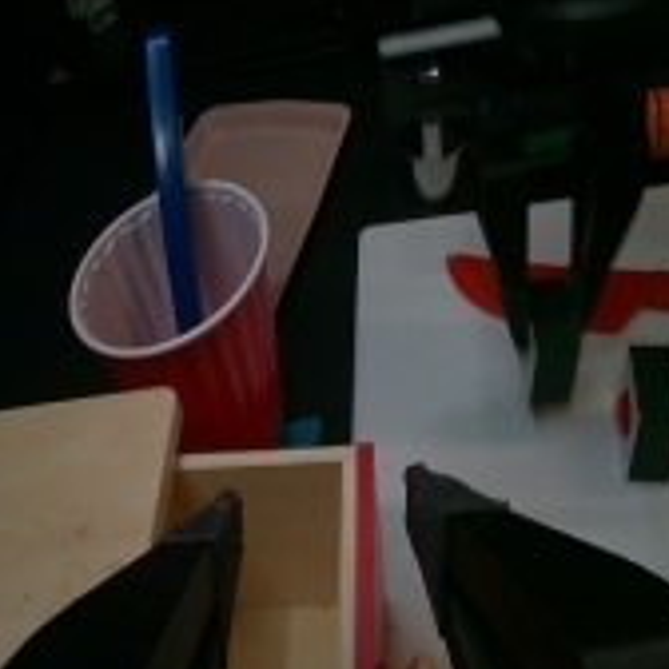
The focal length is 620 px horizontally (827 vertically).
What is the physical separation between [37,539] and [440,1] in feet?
1.493

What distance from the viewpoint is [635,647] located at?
72 mm

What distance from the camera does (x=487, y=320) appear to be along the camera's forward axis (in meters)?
0.354

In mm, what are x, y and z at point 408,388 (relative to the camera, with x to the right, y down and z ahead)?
(40, 22, 338)

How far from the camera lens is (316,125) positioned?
0.508 m

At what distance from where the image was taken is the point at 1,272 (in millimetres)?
484

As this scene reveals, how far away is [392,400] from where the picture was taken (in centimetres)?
33.5

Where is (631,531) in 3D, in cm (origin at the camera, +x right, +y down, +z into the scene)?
(13.0, 6.5, 26.8)

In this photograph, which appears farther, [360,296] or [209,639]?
[360,296]

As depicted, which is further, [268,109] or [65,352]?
[268,109]

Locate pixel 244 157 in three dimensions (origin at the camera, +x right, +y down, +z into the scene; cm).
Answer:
(-7.3, -10.6, 50.6)

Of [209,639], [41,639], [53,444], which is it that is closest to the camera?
[41,639]

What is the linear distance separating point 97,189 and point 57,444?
1.122ft

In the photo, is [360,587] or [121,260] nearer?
[360,587]

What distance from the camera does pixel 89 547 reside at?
196 mm

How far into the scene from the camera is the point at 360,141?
488 millimetres

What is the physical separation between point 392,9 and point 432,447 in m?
0.347

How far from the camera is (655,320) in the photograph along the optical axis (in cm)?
33.2

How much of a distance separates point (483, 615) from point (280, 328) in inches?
11.50

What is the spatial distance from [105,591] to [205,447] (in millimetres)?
188

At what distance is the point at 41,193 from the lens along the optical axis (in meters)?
0.544

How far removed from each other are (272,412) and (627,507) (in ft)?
0.549

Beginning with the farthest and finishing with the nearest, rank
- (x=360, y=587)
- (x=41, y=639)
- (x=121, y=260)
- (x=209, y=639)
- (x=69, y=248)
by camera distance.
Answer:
(x=69, y=248)
(x=121, y=260)
(x=360, y=587)
(x=209, y=639)
(x=41, y=639)
